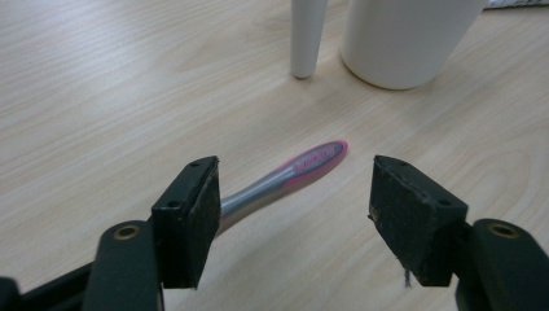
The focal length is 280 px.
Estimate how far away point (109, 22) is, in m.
0.22
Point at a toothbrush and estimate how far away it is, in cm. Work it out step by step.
Location: (285, 180)
Opposite edges: (272, 173), (284, 195)
Size in pixels = √((284 − 272)² + (195 − 173)²) = 25 px
Real size ≈ 1.4 cm
Distance from the camera = focal length × real size / size in pixels = 280 × 1.4 / 25 = 15.7 cm
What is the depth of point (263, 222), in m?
0.14
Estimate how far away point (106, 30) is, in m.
0.22
